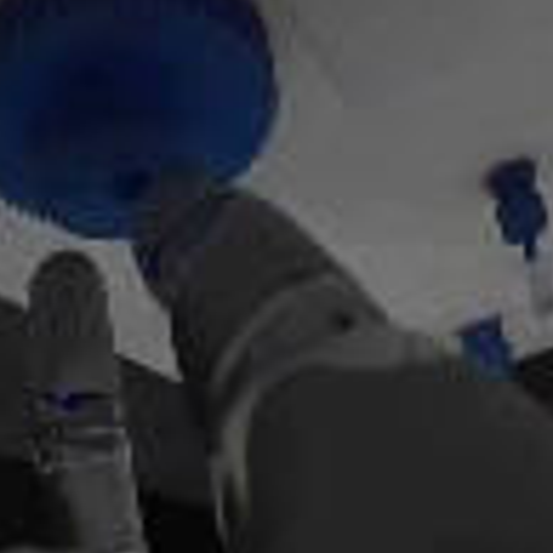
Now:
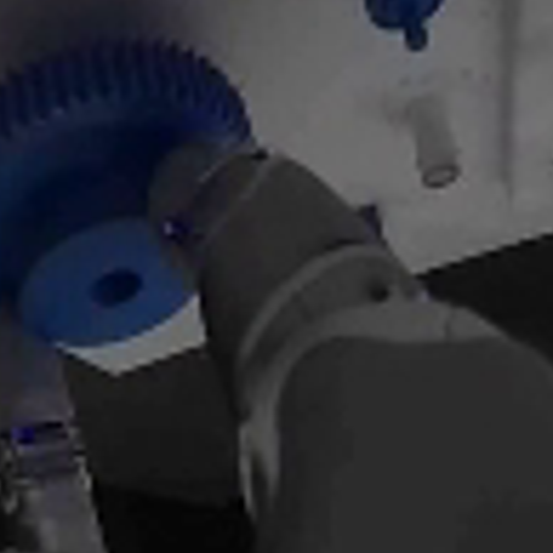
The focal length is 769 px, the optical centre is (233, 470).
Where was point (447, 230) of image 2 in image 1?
out of view
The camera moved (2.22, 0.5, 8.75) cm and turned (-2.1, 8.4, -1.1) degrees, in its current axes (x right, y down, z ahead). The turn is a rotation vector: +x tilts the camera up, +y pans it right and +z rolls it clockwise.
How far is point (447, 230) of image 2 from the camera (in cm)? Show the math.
In image 1: out of view, so can't triangulate
Estimated depth ≈ 24.5 cm
